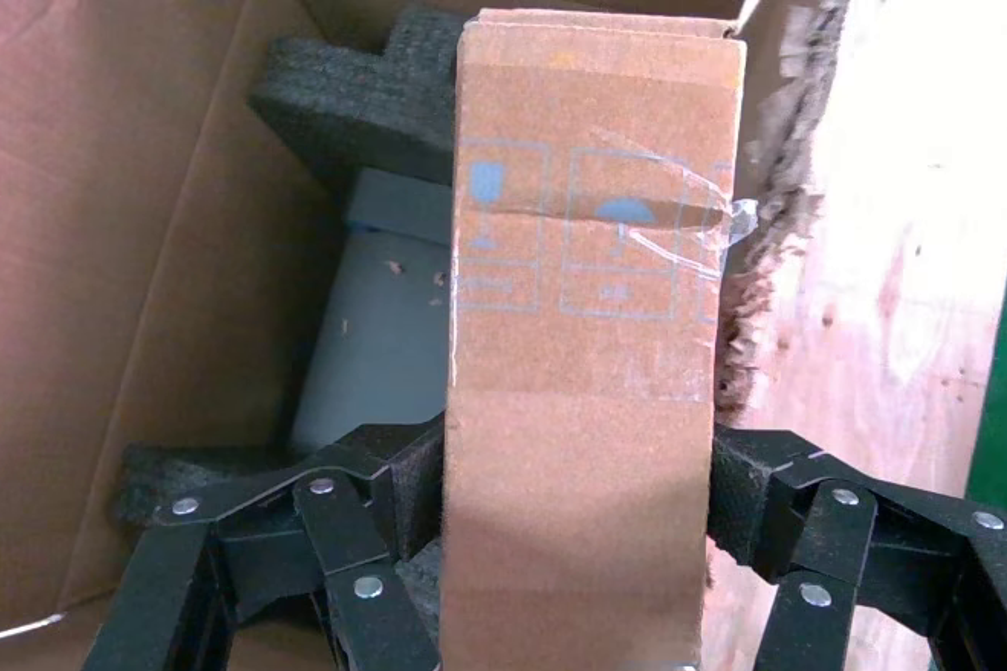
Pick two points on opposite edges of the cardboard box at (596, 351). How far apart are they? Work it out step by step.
Physical span ~ 4.8 cm
Endpoints: (452, 347), (713, 355)
Span in pixels = sqrt((713 - 452)**2 + (355 - 347)**2) = 261 px
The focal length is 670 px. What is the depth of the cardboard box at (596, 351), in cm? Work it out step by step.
Distance from the camera = focal length * physical span / span in pixels = 670 * 4.8 / 261 = 12.3 cm
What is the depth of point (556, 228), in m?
0.121
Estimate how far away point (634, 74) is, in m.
0.119
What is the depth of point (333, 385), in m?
0.440
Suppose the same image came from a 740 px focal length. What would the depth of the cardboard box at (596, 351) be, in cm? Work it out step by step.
Distance from the camera = focal length * physical span / span in pixels = 740 * 4.8 / 261 = 13.6 cm
